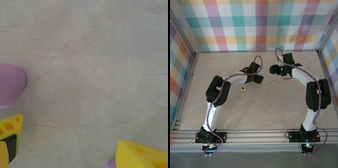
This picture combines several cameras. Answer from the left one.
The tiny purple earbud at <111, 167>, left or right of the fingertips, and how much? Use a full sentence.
The off-center distance of the tiny purple earbud at <111, 167> from the gripper centerline is 4.6 centimetres to the right.

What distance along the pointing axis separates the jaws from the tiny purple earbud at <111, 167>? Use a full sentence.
In the gripper's forward direction, the gap from the tips to the tiny purple earbud at <111, 167> measures 5.0 centimetres.

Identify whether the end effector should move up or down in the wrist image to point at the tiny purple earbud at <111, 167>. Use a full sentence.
In the gripper's camera frame, the direction toward the tiny purple earbud at <111, 167> is down.

